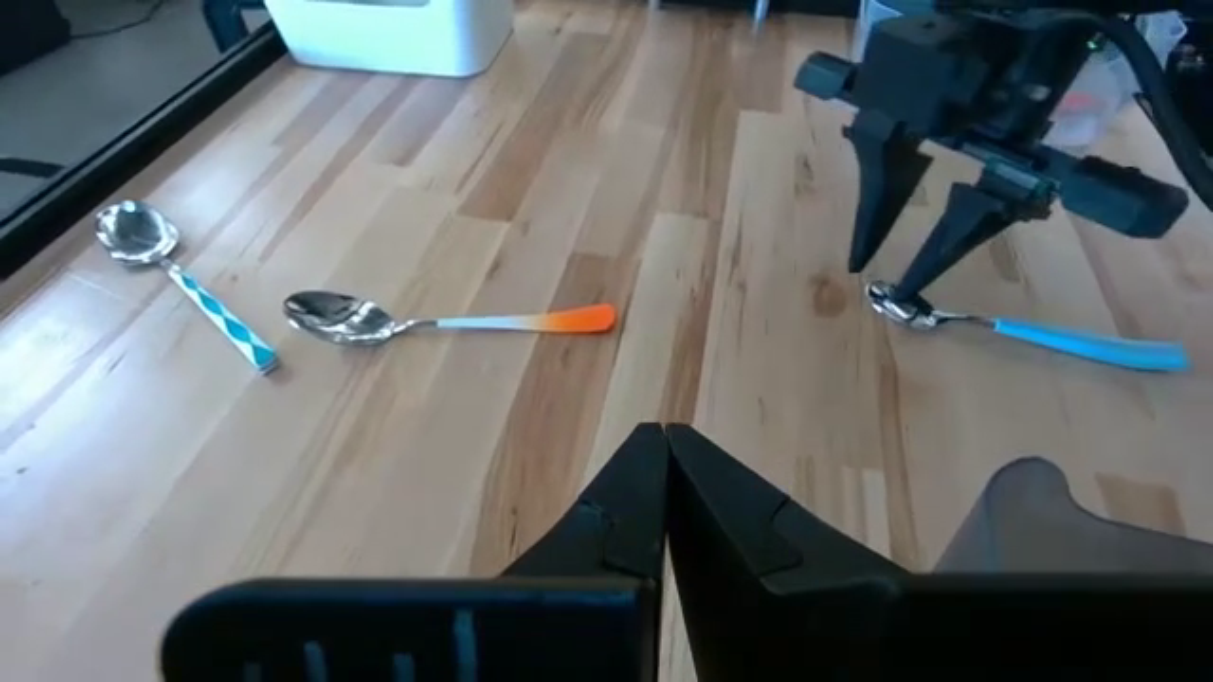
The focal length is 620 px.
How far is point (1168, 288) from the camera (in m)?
0.350
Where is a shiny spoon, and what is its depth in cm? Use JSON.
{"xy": [334, 315], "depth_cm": 31.6}
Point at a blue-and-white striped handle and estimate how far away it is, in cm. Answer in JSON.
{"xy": [254, 349], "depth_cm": 31.1}
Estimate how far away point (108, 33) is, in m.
2.639
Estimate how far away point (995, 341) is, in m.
0.325
